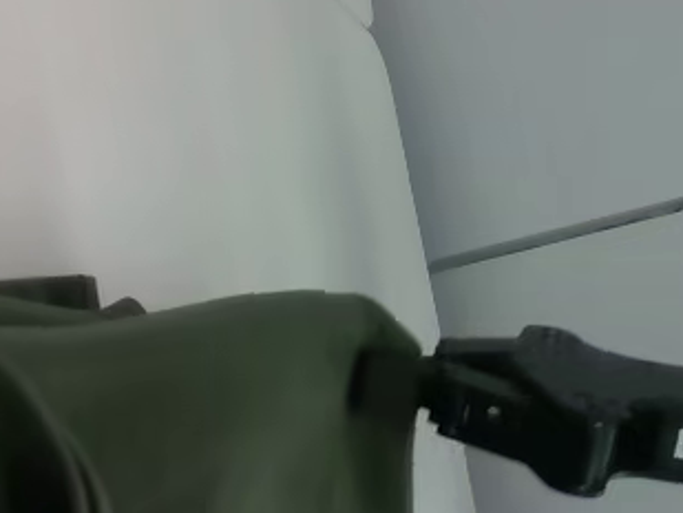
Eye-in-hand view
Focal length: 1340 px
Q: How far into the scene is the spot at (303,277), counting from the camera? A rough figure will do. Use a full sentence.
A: The camera's distance to the spot at (303,277) comes out to 59 centimetres.
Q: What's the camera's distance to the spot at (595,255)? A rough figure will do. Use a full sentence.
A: The spot at (595,255) lies at roughly 80 centimetres from the camera.
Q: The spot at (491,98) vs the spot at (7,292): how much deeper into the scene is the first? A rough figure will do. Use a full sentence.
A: Seen from the camera, the spot at (491,98) lies further off than the spot at (7,292) by about 47 centimetres.
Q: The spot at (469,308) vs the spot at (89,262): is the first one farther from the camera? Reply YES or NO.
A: YES.
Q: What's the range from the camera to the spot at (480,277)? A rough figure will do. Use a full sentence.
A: From the viewpoint of this photo, the spot at (480,277) is 82 centimetres away.
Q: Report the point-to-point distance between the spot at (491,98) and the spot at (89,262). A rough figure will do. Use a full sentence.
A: distance from the spot at (491,98) to the spot at (89,262) is roughly 46 centimetres
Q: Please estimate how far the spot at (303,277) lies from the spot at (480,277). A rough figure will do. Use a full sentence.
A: Going straight from the spot at (303,277) to the spot at (480,277) covers 25 centimetres.
